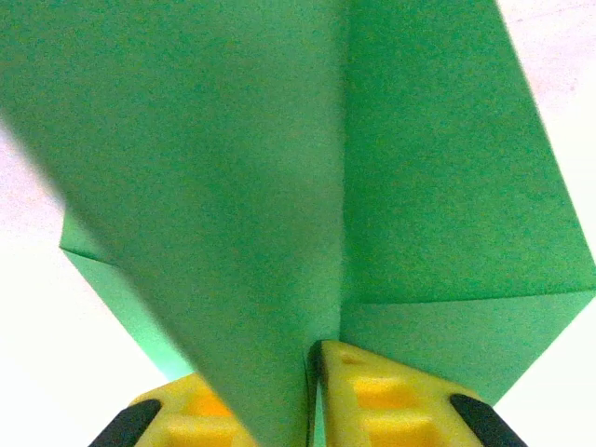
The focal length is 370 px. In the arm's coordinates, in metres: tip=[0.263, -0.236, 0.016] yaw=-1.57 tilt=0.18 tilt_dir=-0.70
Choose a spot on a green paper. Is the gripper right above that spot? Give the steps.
Green paper: at (479, 345)
Going straight down, the gripper lands at: (304, 356)
Offset right in the image ≈ 0.045 m
Offset up in the image ≈ 0.003 m
Image right, in the arm's axes = (cos(yaw), sin(yaw)) = (cos(-1.57), sin(-1.57)) = (0.001, -1.000)
Image up, in the arm's axes = (-sin(yaw), cos(yaw)) = (1.000, 0.001)
Move = offset right × image right + offset up × image up = 0.045 × (0.001, -1.000) + 0.003 × (1.000, 0.001) = (0.003, -0.045) m
New position = tip + move = (0.263, -0.236) + (0.003, -0.045) = (0.266, -0.281) m
Distance to move = √(0.003² + (-0.045)²) = 0.045 m
Lined up (within 0.02 m)? 0.045 ≥ 0.02, so no
